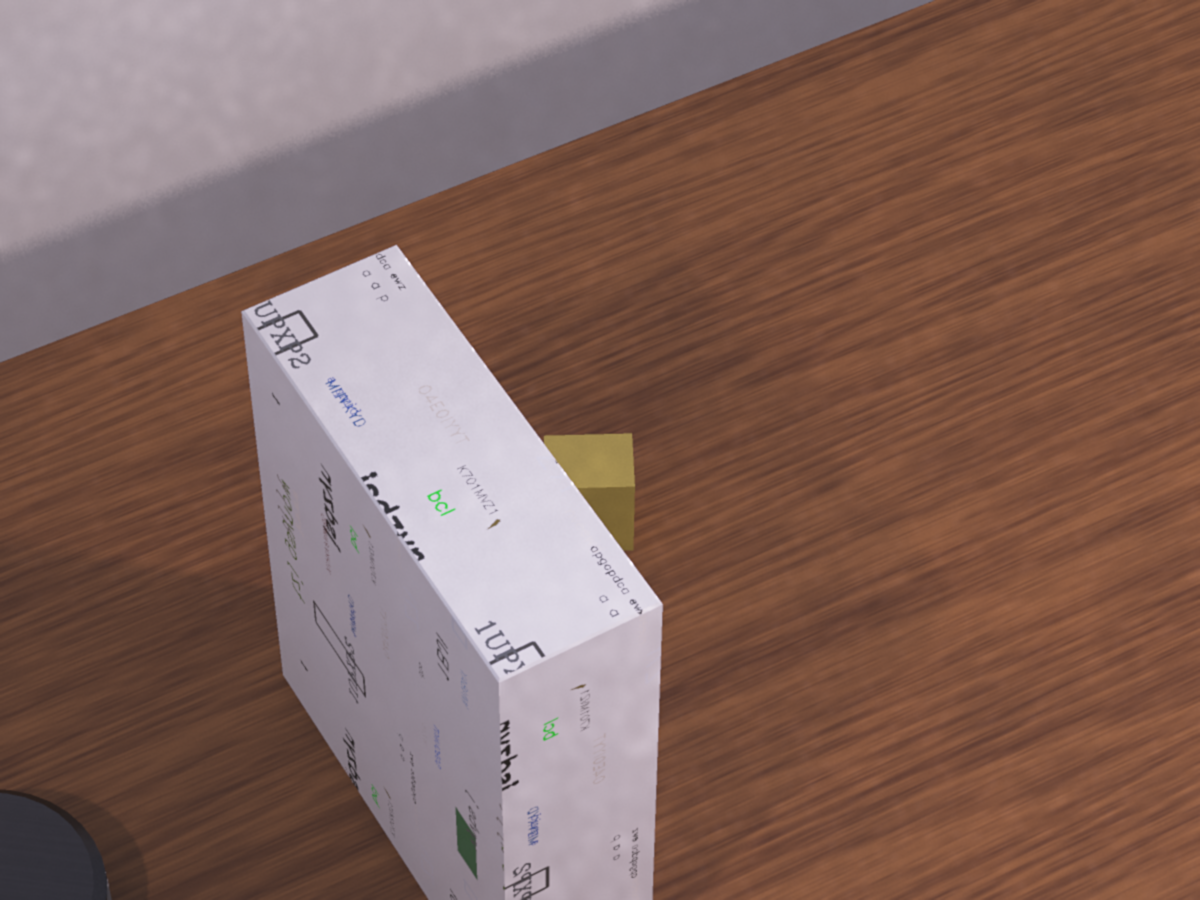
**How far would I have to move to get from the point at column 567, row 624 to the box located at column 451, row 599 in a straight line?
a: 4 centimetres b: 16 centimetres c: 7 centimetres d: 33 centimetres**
a

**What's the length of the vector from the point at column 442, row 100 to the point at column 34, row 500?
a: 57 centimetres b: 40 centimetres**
b

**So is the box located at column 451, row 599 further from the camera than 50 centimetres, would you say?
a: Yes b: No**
a

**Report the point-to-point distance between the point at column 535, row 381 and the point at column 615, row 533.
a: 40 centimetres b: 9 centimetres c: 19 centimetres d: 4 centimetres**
b

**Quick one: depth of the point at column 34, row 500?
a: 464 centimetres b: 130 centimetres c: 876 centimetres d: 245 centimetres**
b

